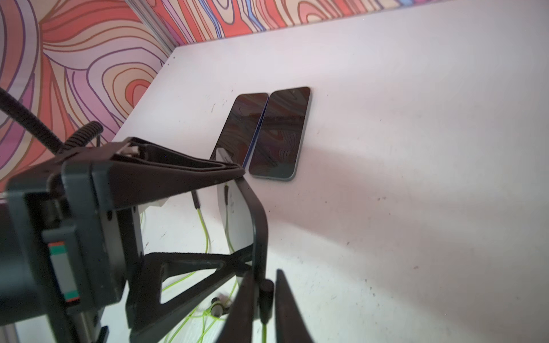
which one closer to camera, the spot at (413,14) or the spot at (488,328)?
=> The spot at (488,328)
I want the depth gap: how far behind the spot at (124,184) is the spot at (303,310)? Roughly is fine.
=> 4 in
Can you tell me whether the spot at (271,41) or the spot at (407,29) is closer to the camera?
=> The spot at (407,29)
